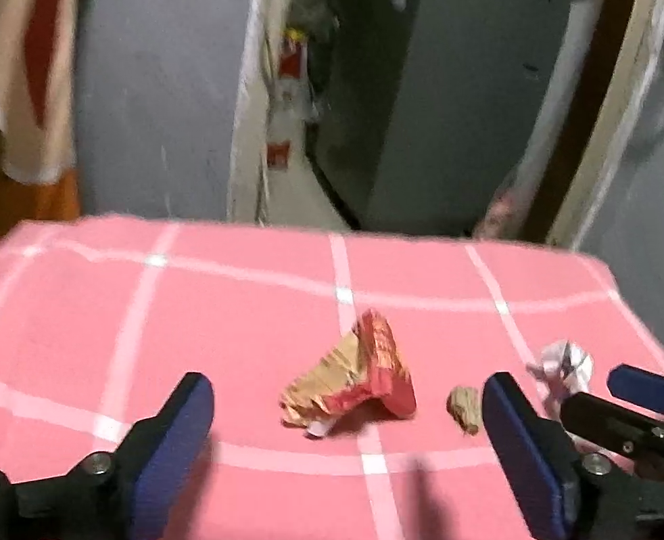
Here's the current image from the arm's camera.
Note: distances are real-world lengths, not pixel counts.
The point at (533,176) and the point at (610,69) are 45.1 centimeters apart.
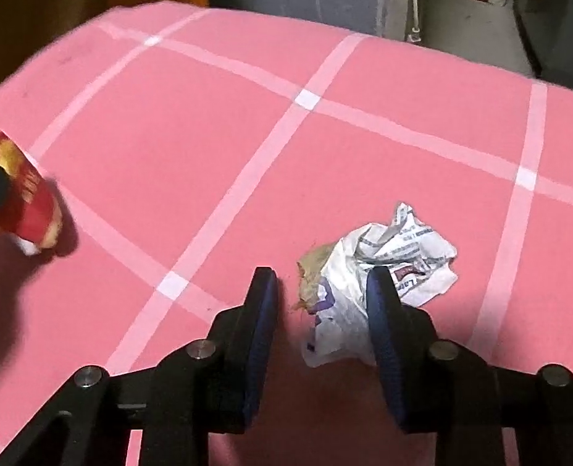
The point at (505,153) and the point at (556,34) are 84.8 centimeters apart.
